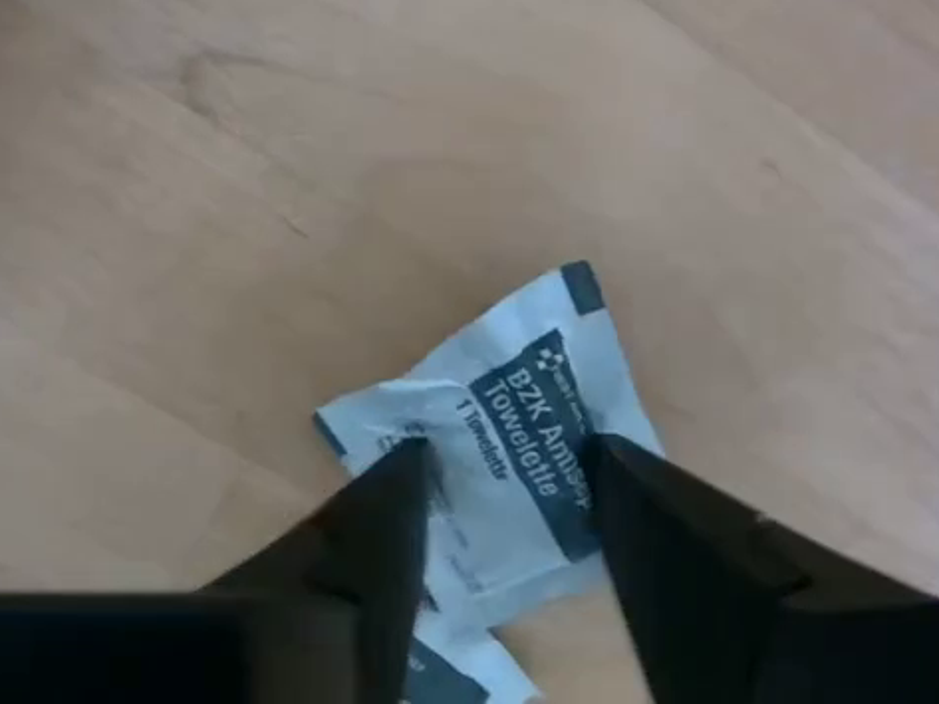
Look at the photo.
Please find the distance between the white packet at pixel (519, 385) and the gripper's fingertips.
0.018 m
